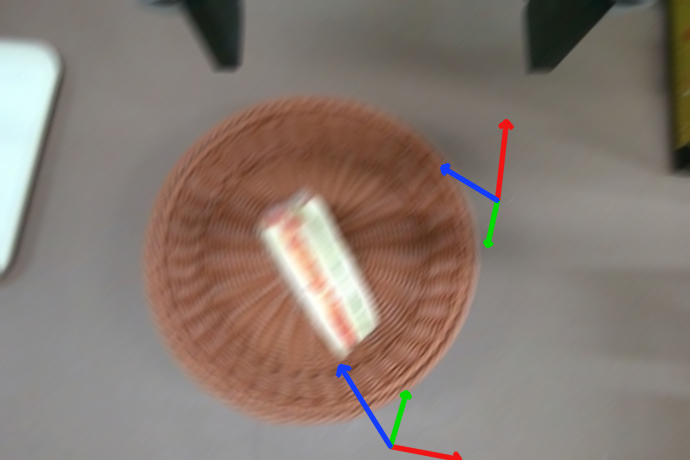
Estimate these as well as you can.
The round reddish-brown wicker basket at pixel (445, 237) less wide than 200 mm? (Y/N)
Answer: N
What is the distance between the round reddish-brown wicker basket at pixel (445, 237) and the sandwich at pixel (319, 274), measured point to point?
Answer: 138 mm
